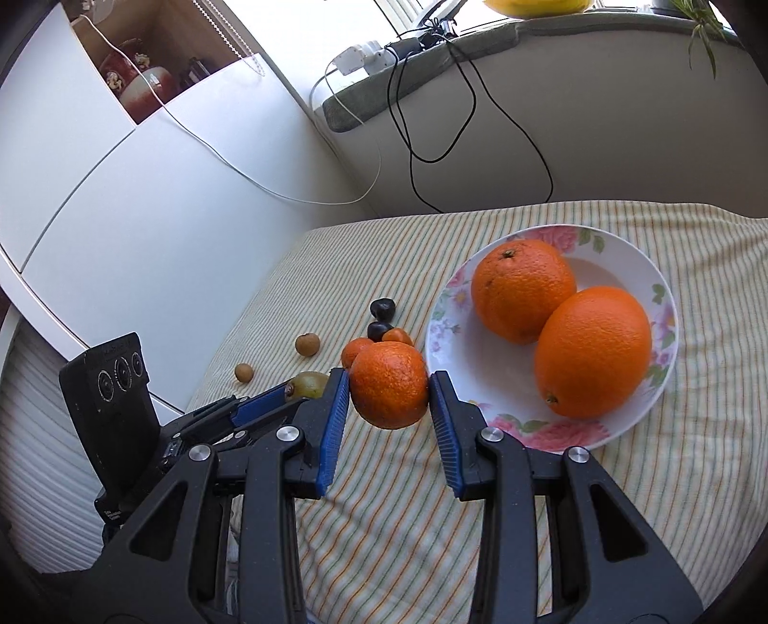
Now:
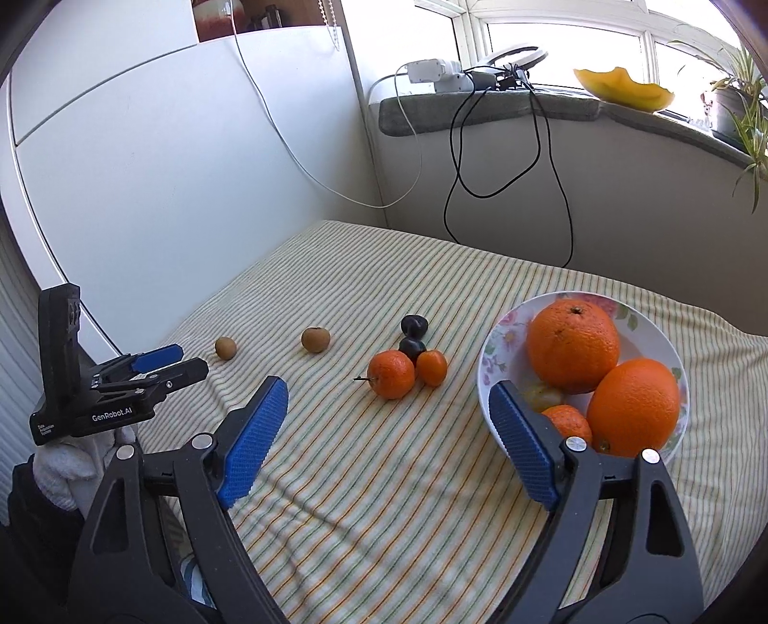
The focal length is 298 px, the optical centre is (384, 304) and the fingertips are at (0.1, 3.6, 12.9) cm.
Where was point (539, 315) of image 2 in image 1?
[477, 269]
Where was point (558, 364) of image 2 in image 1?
[497, 317]
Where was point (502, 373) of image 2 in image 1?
[455, 336]
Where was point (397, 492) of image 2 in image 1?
[378, 465]
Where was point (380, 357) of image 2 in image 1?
[347, 348]
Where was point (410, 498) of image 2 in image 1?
[389, 470]
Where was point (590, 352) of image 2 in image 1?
[525, 296]
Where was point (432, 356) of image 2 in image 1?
[394, 334]
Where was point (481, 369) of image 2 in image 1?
[430, 338]
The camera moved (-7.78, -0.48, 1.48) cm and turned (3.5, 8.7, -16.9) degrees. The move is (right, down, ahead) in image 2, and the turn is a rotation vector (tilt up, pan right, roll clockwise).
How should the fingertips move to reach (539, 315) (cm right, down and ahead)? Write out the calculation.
Match in image 1: (477, 269)
Lens distortion: too large to triangulate
Depth ≈ 19.6 cm
Right of the camera ≈ 11.4 cm
Down from the camera ≈ 0.8 cm
Offset = (right, down, depth) - fingertips = (11.4, 0.8, 19.6) - (0.1, 3.6, 12.9) = (11.3, -2.8, 6.7) cm
Between the fingers? no
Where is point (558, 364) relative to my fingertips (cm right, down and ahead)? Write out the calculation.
Match in image 1: (497, 317)
Lens distortion: too large to triangulate
Depth ≈ 16.8 cm
Right of the camera ≈ 11.4 cm
Down from the camera ≈ 3.9 cm
Offset = (right, down, depth) - fingertips = (11.4, 3.9, 16.8) - (0.1, 3.6, 12.9) = (11.3, 0.3, 3.9) cm
Between the fingers? no
